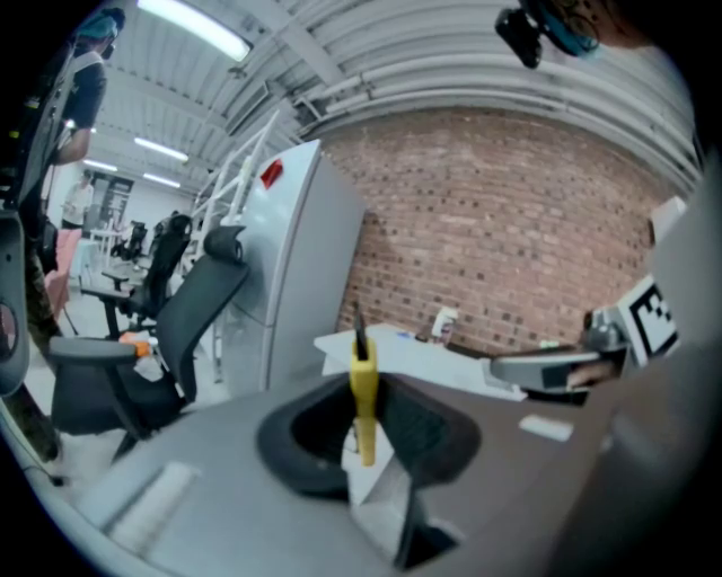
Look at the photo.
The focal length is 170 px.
What's farther from the viewpoint: the knife @ [362, 398] or the spot at [512, 291]?

spot at [512, 291]

How far away does the spot at [466, 166] sit from the point where this was shot? (Unit: cm)

82

Need the farther of the spot at [336, 352] and the spot at [441, 228] from the camera.

spot at [441, 228]

camera to the spot at [234, 356] distance pls
(Unit: cm)

77

Check the photo: how much farther is the spot at [273, 337] than the spot at [399, 369]? (Unit: cm)

22

Please give distance of the spot at [273, 337] from the knife @ [362, 398]. (Unit: cm)

72

